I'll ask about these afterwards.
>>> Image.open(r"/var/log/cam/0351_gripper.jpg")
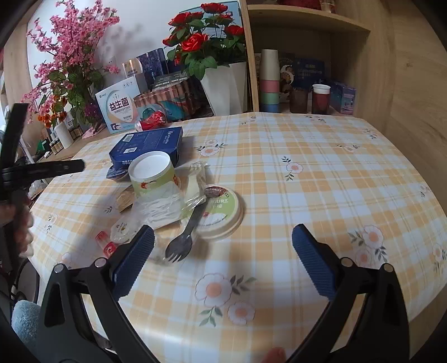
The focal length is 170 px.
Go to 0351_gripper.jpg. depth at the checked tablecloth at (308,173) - 267 mm
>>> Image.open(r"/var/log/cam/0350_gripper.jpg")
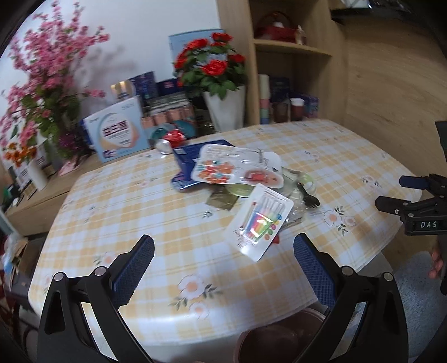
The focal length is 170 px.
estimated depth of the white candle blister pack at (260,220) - 252 mm
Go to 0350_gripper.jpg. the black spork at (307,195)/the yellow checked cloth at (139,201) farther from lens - the yellow checked cloth
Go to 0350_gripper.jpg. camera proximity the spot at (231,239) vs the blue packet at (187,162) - the spot at (231,239)
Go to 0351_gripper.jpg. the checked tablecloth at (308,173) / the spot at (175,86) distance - 475 mm
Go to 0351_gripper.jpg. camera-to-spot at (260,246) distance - 185 mm
